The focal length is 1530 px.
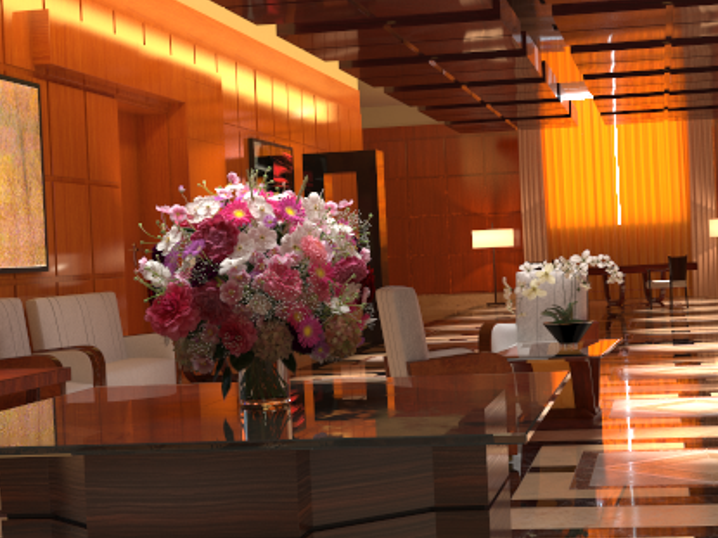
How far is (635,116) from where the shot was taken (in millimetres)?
26070

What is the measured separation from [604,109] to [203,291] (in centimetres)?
2102

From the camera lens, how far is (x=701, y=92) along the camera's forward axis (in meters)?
22.4

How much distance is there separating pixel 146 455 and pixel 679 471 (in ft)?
14.7

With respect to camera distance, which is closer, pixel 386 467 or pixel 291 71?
pixel 386 467

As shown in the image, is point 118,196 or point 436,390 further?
point 118,196

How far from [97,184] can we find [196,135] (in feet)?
8.06

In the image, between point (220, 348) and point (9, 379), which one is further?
point (9, 379)

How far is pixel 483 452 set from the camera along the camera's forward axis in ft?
12.8

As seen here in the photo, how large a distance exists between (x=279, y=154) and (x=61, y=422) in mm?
15408

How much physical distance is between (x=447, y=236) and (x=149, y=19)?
17052 millimetres

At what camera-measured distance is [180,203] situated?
1533cm

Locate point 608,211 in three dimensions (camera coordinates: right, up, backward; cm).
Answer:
(501, 115, -3068)

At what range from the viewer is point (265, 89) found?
62.4ft

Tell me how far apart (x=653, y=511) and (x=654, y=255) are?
80.4 ft

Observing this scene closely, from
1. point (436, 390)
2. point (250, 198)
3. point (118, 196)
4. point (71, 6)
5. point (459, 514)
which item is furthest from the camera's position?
point (118, 196)

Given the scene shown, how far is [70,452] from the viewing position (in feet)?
11.6

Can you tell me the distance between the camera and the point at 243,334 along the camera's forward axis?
4051 mm

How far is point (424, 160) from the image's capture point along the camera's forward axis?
103 feet

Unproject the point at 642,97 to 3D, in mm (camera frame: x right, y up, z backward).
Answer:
(4224, 2549, -22673)

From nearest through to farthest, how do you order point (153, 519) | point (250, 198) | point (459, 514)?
point (153, 519) → point (459, 514) → point (250, 198)

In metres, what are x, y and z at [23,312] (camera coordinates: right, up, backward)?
(-2.29, -0.29, -10.54)

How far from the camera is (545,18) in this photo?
20.2 m
